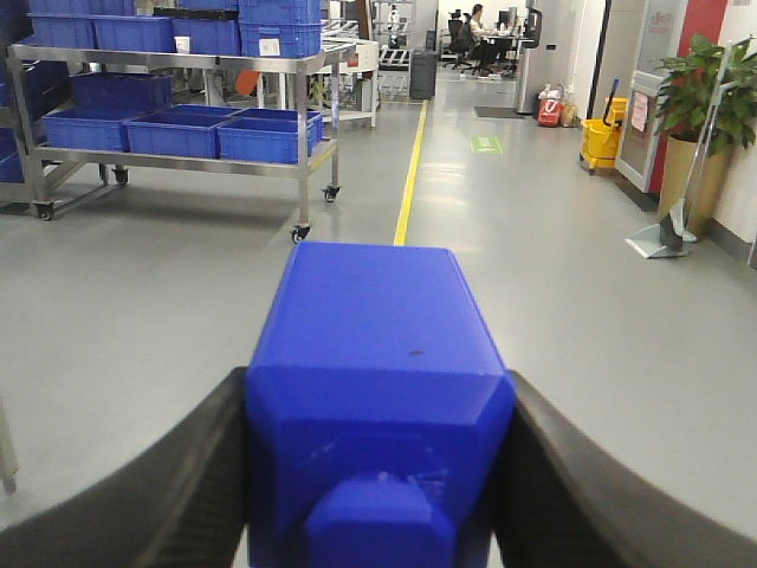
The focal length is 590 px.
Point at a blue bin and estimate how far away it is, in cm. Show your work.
Position in the image: (163, 133)
Endpoints: (127, 131), (218, 137)
Span in pixels = sqrt((218 - 127)**2 + (137 - 131)**2) = 91 px
Physical span ~ 45.8 cm
Depth = focal length * physical span / span in pixels = 590 * 45.8 / 91 = 296.9 cm
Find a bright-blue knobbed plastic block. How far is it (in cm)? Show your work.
Position in the image: (376, 373)
Endpoints: (247, 403), (513, 397)
Span in pixels = sqrt((513 - 247)**2 + (403 - 397)**2) = 266 px
Physical span ~ 4.4 cm
Depth = focal length * physical span / span in pixels = 590 * 4.4 / 266 = 9.8 cm
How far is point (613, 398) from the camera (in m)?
1.837
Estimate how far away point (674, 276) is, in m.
2.701
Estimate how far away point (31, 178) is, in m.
3.000
